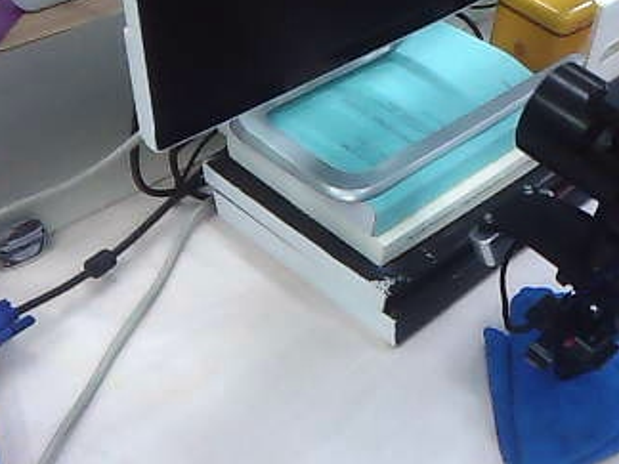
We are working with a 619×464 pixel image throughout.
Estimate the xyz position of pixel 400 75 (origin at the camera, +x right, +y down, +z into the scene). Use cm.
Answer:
(7.9, -13.6, 75.8)

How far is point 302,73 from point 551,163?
17.9 cm

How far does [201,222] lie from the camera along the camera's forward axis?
76.7 centimetres

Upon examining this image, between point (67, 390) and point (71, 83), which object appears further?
point (71, 83)

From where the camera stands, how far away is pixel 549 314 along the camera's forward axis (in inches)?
21.43

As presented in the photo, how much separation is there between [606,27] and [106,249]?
0.520 metres

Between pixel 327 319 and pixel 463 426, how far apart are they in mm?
141

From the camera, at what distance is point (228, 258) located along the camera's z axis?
28.81 inches

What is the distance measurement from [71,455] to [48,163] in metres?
0.238

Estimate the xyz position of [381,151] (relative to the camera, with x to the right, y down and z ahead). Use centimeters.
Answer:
(5.5, -6.2, 67.3)

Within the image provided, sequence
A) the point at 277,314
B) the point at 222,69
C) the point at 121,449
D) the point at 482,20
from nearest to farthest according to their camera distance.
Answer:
1. the point at 222,69
2. the point at 121,449
3. the point at 277,314
4. the point at 482,20

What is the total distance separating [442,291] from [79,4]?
0.386 meters

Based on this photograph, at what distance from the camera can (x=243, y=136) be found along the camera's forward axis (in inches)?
27.60

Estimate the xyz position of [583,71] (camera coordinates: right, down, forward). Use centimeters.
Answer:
(15.7, -9.3, 49.0)

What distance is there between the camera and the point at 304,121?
2.301 ft

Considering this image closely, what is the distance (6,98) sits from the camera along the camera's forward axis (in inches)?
25.95

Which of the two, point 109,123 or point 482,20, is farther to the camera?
point 482,20

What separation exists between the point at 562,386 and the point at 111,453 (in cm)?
31.4

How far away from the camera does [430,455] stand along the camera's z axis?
58.5 cm

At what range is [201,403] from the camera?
2.030 feet

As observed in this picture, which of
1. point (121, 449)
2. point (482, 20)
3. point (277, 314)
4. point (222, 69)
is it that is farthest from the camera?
point (482, 20)

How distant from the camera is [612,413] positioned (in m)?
0.587

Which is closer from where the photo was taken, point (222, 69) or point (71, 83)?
point (222, 69)
